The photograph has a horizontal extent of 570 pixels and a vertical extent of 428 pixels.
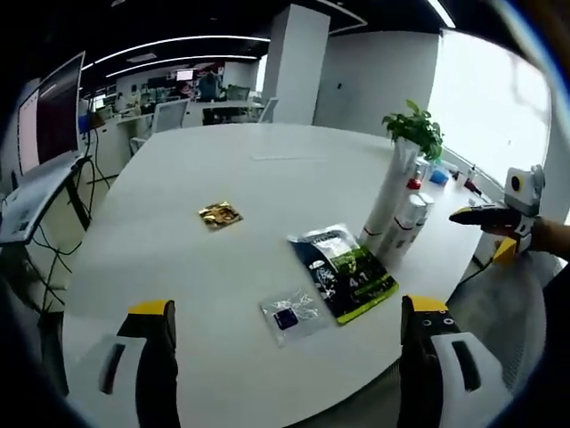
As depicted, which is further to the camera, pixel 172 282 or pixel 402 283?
pixel 402 283

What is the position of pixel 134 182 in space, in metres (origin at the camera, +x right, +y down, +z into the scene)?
(-0.420, -0.086, 0.379)

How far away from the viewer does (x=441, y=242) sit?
1.120 ft

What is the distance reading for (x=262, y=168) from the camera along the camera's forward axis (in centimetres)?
50.7

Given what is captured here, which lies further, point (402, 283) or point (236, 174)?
point (236, 174)

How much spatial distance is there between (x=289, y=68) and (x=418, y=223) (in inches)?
118.64

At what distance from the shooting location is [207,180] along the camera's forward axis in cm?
42.2

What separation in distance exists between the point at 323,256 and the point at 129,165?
666 mm

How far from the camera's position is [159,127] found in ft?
4.017

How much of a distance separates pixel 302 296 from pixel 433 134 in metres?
1.065

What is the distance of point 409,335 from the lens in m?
0.060

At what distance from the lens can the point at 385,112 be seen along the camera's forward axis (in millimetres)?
2289

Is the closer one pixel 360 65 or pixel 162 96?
pixel 360 65

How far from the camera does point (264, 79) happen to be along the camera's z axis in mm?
2653

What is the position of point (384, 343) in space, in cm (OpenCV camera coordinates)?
(11.8, 15.9, 16.9)

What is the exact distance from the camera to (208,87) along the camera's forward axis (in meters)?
3.281

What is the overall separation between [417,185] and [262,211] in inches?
10.94

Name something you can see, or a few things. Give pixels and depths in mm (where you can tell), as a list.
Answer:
- small clear sachet (289, 314)
- tall white tube (389, 201): 248 mm
- round white table (267, 169): 504 mm
- gold packet (220, 215): 325 mm
- green plant (414, 129): 768 mm
